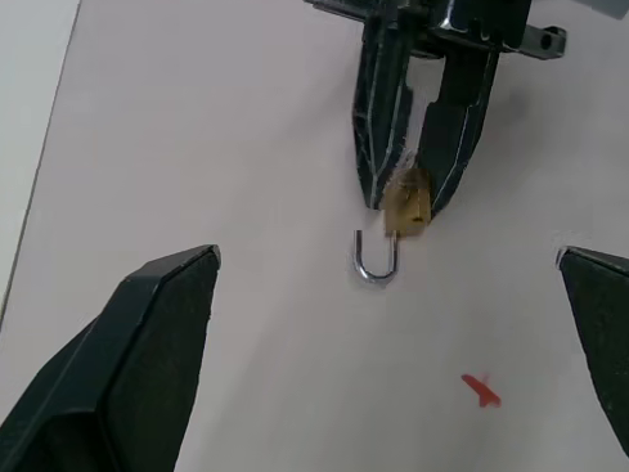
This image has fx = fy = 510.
Question: Is it the point at (156, 345) or the point at (439, 377) that's farther from the camera? Tell me briefly.
Answer: the point at (439, 377)

Question: Could you estimate how far the point at (282, 142) is from the camera? [mm] Tell me briefly.
Answer: Close to 221 mm.

Question: The point at (477, 377): more than 300 mm from the lens or not?
Answer: No.

Question: Tell me the distance between the point at (156, 345) and the point at (282, 142). [mm] Tell me briefly.
Answer: Looks like 159 mm.

Question: What's the camera depth reading for the point at (455, 434)? [mm] Tell me briefly.
Answer: 179 mm.

Question: What is the distance between the camera and the point at (467, 467)? [mm] Tell me briefly.
Answer: Close to 175 mm.

Question: how far away is the point at (367, 18) from the camera in this shot
[mm] Tell me briefly.
Answer: 187 mm.

